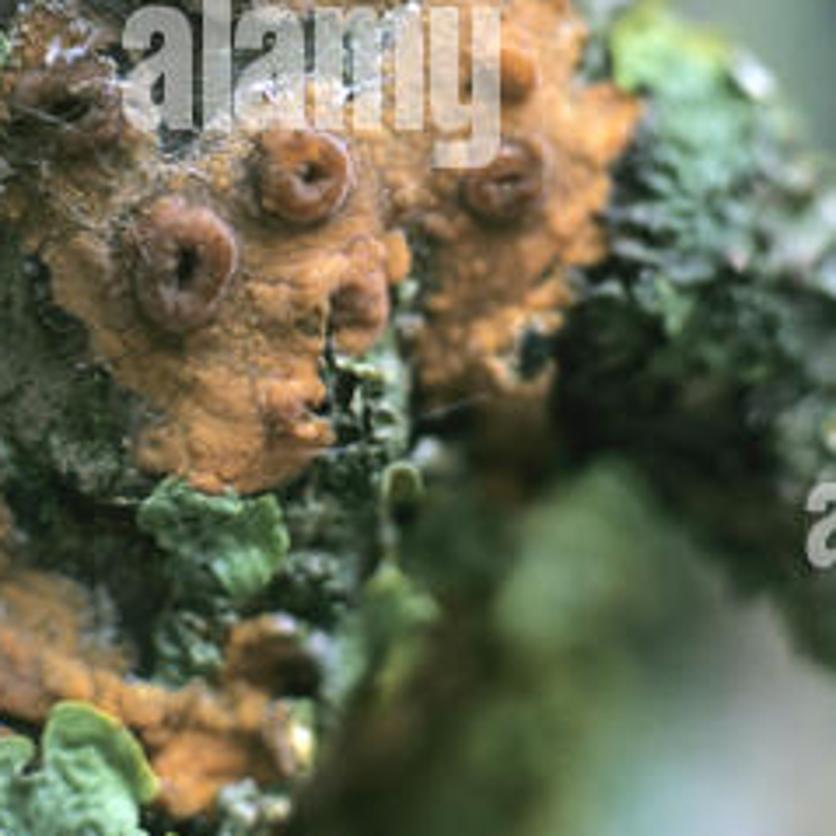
1. Under 13 centimetres from the camera, the bumpy fungal crust at (327, 218)?
a. Yes
b. No
a.
2. What's the depth to the yellowish fungal growth at (40, 673)?
a. 3.9 centimetres
b. 0.9 centimetres
c. 8.0 centimetres
d. 1.9 centimetres
c.
3. How far does point (47, 5) lie from the point of view of this shot?
a. 15.8 centimetres
b. 7.9 centimetres
b.
4. Report the depth value at point (515, 22).
a. 12.2 centimetres
b. 8.2 centimetres
b.
5. How far is point (585, 78) from where the picture was taken?
a. 4.8 centimetres
b. 8.6 centimetres
c. 2.7 centimetres
b.
